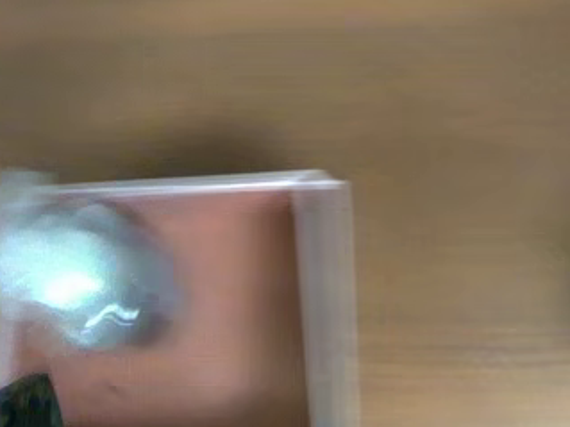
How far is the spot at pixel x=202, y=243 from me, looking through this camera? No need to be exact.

427 mm

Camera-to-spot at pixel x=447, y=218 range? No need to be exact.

407 mm

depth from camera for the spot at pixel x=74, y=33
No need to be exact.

481 mm

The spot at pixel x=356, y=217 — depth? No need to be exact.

417 mm

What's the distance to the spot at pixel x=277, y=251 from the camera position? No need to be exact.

419 mm

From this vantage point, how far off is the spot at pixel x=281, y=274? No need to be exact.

415 mm

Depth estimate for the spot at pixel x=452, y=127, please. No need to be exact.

421 mm

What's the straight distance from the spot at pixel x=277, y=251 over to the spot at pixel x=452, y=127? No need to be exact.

158 mm

